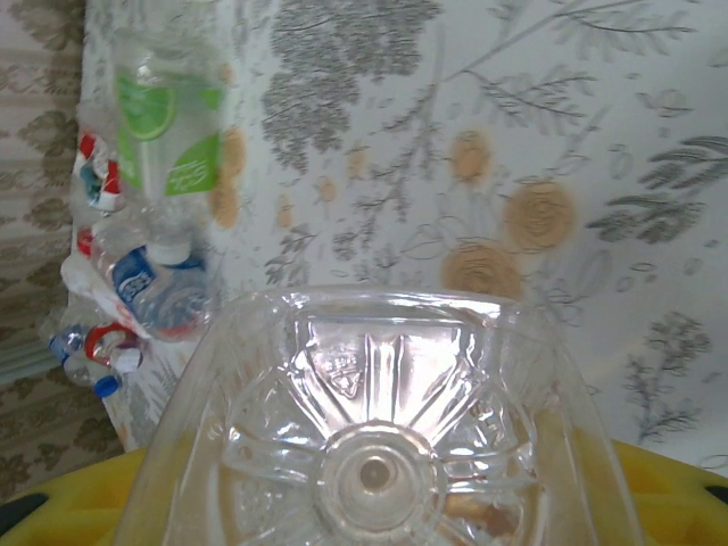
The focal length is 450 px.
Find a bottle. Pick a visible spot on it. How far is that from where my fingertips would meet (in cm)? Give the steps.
Where the fingertips would meet: pixel (372, 441), depth ≈ 9.3 cm
Bottle: pixel (157, 279), depth ≈ 34.4 cm
Forward = object depth − fingertip depth = 34.4 − 9.3 = 25.1 cm
Right of the fingertips ≈ -16.4 cm
Down from the fingertips ≈ -3.0 cm
Distance = √(forward² + right² + down²) = √(25.1² + (-16.4)² + (-3.0)²) = 30.1 cm
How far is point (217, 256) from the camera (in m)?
0.36
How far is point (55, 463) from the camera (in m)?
0.75
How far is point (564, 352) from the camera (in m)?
0.18
